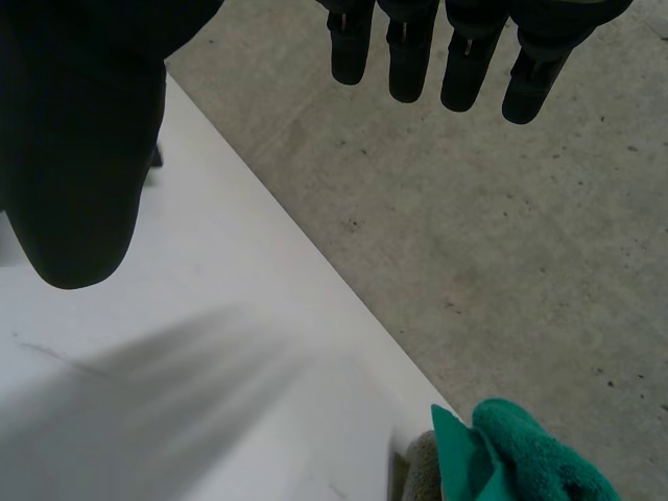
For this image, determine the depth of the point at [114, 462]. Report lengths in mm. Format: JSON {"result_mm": 202}
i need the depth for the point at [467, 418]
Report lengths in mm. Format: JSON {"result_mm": 660}
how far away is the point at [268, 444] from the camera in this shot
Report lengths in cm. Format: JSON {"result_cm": 29.0}
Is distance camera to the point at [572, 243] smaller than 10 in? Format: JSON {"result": false}
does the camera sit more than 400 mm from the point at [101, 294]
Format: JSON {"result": false}
